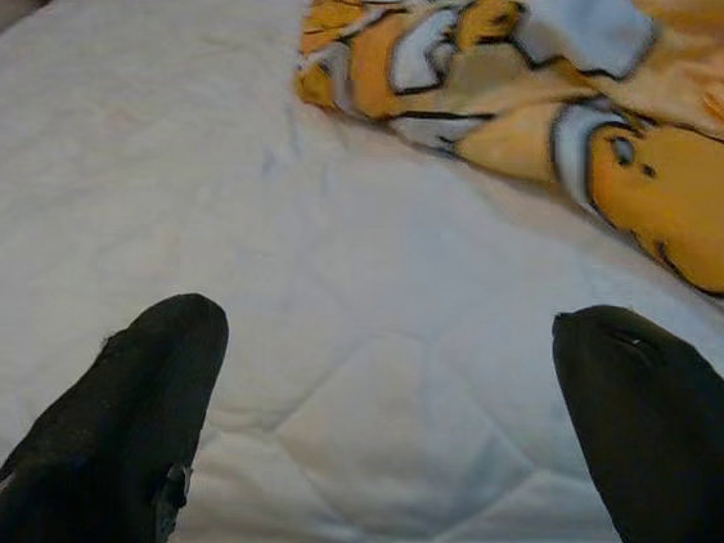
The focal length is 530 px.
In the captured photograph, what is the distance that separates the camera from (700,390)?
6.8 centimetres

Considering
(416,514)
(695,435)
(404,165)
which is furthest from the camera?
(404,165)

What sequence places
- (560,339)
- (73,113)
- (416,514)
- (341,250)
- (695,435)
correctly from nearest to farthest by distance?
(695,435) < (560,339) < (416,514) < (341,250) < (73,113)

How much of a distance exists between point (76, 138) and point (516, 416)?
59.4 cm

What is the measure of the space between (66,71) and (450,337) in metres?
0.806

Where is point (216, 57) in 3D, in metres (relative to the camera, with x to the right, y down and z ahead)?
(-0.199, -0.293, 0.723)

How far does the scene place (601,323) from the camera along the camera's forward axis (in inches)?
3.53

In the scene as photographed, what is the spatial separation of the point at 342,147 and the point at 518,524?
0.338m

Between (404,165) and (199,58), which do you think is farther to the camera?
(199,58)

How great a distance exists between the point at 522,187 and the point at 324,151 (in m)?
0.187

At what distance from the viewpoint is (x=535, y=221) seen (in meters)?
0.362

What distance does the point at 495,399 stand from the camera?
29.3 centimetres

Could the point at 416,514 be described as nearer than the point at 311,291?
Yes

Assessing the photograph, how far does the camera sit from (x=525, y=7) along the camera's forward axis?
15.21 inches

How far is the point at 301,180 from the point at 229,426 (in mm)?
225

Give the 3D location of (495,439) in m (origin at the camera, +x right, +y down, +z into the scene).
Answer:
(0.073, 0.092, 0.286)

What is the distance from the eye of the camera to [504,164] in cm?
38.1

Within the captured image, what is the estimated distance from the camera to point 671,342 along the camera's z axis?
7.8 cm

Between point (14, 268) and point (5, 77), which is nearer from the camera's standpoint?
point (14, 268)

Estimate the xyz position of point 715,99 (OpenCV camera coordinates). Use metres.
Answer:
(0.240, -0.116, 0.365)

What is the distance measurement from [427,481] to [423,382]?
0.178 ft

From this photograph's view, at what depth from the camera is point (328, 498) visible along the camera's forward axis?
30.0 cm

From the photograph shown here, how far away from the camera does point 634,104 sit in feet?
1.216
